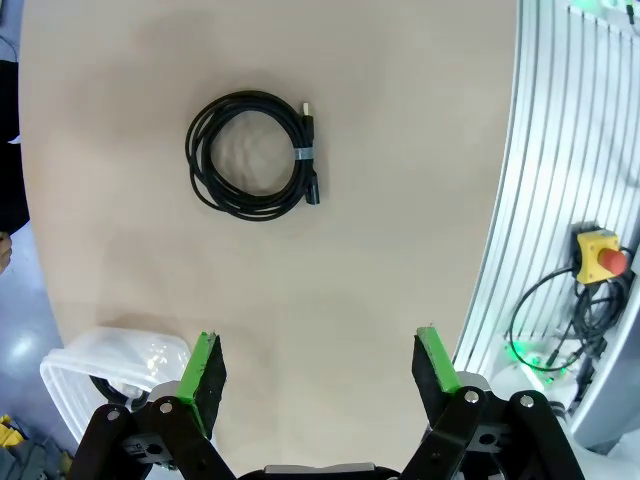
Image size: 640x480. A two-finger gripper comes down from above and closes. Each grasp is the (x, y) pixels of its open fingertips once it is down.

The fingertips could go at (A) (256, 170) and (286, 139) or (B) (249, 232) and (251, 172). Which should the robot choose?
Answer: B

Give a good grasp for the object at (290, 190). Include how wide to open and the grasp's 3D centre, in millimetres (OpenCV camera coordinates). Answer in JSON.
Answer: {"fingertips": [[211, 92], [236, 132]], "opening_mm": 49, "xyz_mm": [-93, -134, 334]}

